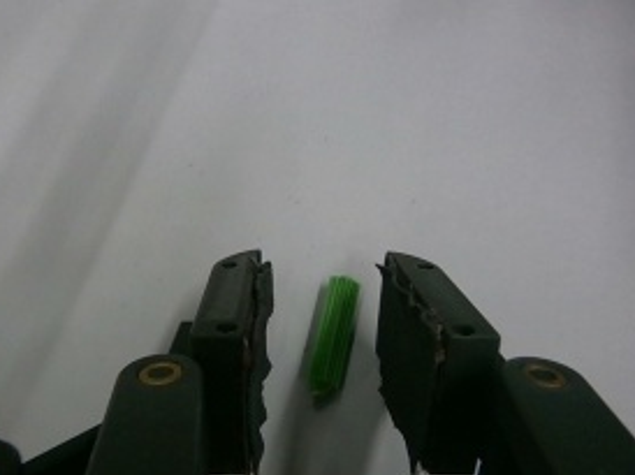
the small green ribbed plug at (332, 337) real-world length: 1.1 inches
